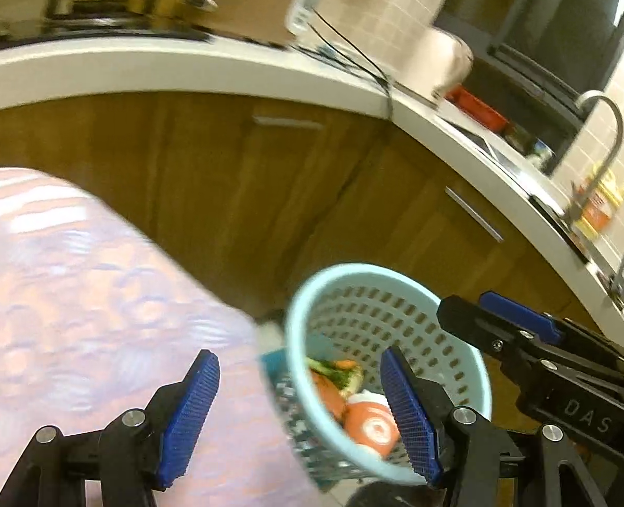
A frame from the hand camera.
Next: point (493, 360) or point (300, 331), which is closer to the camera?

point (300, 331)

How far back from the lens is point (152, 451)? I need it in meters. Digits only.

0.059

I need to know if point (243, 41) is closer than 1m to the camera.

yes

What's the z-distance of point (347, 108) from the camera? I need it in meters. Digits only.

0.527

